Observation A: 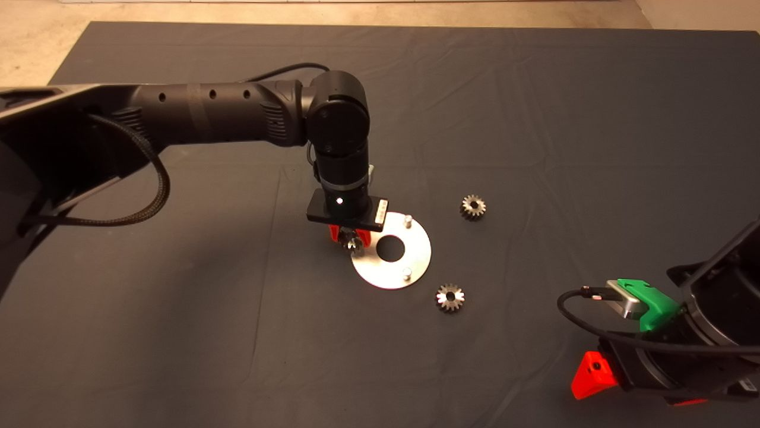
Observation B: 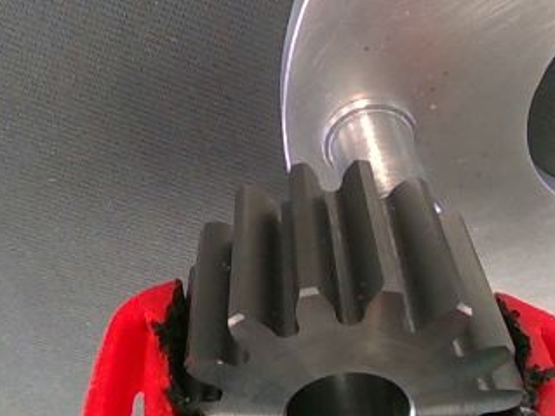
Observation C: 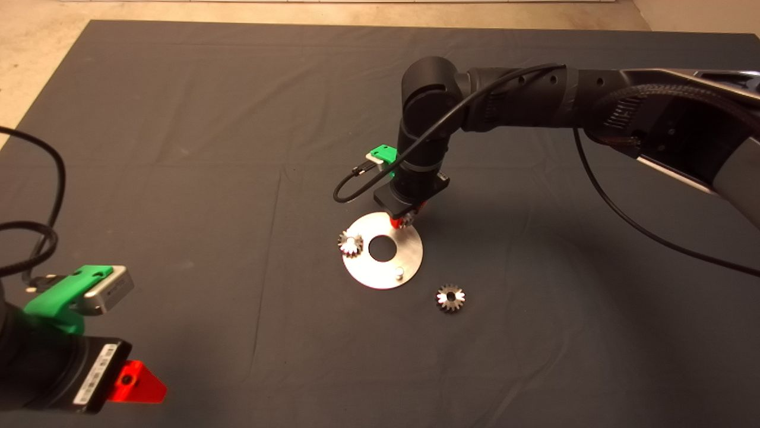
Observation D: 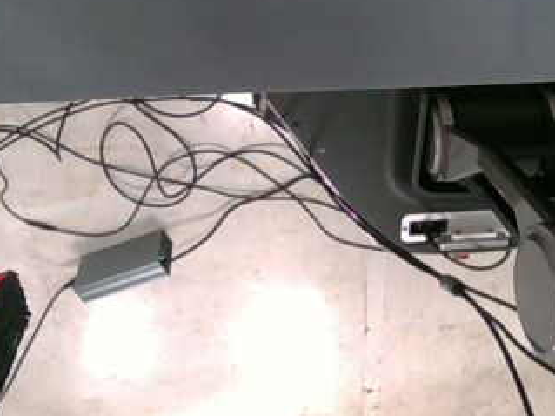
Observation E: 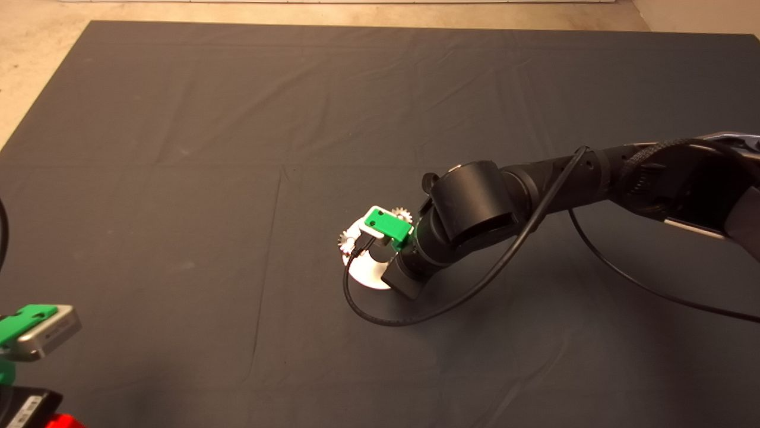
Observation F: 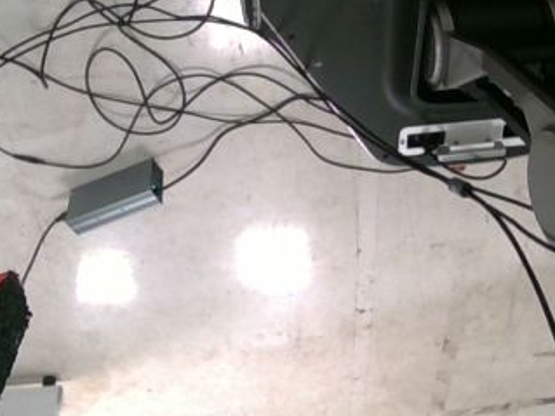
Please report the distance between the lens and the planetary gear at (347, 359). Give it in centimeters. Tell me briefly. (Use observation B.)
Roughly 7.7 centimetres.
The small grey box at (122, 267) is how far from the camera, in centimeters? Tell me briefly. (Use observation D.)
It's about 143.5 centimetres away.
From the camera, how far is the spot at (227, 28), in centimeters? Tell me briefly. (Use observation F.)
The spot at (227, 28) sits about 122.4 centimetres away.
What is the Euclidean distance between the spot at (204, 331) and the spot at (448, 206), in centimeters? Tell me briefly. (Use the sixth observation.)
approx 75.3 centimetres
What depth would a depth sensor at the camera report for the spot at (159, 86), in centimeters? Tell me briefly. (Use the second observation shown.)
Roughly 11.6 centimetres from the viewpoint.
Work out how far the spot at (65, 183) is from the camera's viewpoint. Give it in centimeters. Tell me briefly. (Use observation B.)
Maybe 12.9 centimetres.
